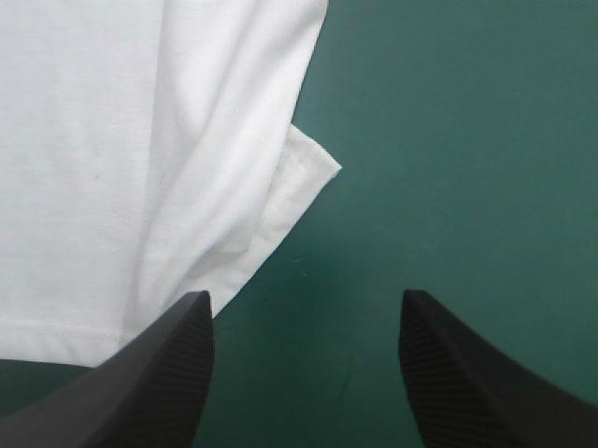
Comparing the surface at (x=80, y=435) with the surface at (x=332, y=49), the nearer to the camera is the surface at (x=80, y=435).
The vector from the surface at (x=80, y=435) to the surface at (x=407, y=58) has a length of 24.6 centimeters.
The image puts the surface at (x=407, y=58) at a depth of 26.1 centimeters.
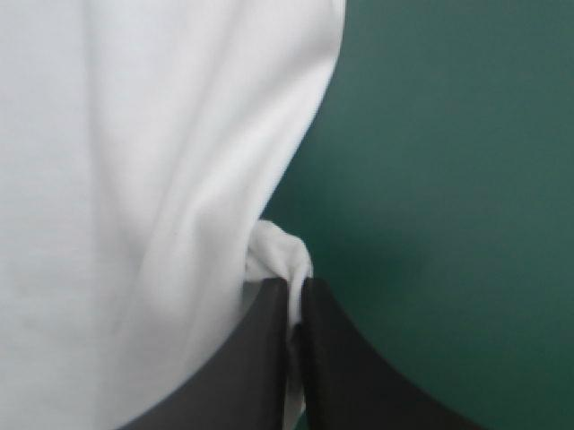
Comparing the surface at (x=158, y=30) with the surface at (x=263, y=412), the nearer to the camera is the surface at (x=263, y=412).
The vector from the surface at (x=222, y=91) to the surface at (x=158, y=30) has a length of 3.7 centimeters.
The image puts the surface at (x=458, y=278) at a depth of 17.2 centimeters.
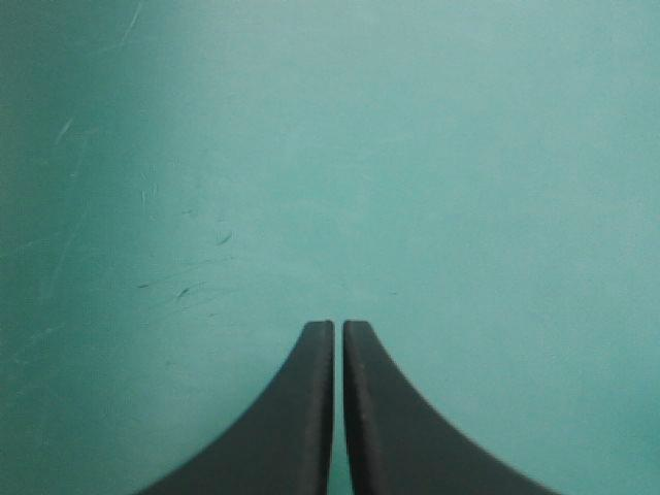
Comparing the surface at (x=618, y=322) with the surface at (x=596, y=119), the nearer to the camera is the surface at (x=618, y=322).
The vector from the surface at (x=618, y=322) to the surface at (x=469, y=477) has a length of 23.7 centimeters.
The image puts the surface at (x=469, y=477) at a depth of 6.2 centimeters.
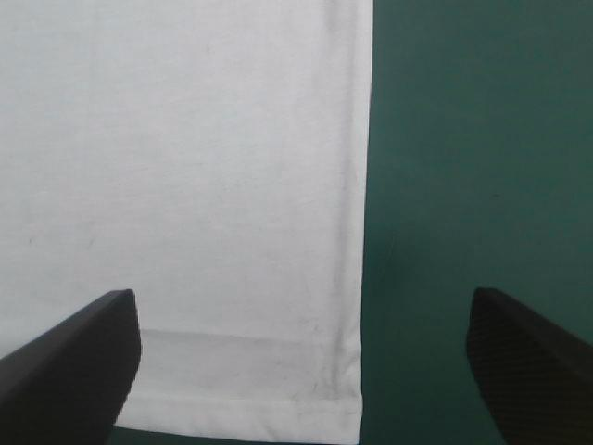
The vector from the surface at (x=38, y=280) to the surface at (x=374, y=349) has a length of 18.9 centimeters.
The image puts the surface at (x=266, y=328) at a depth of 25.0 centimeters.
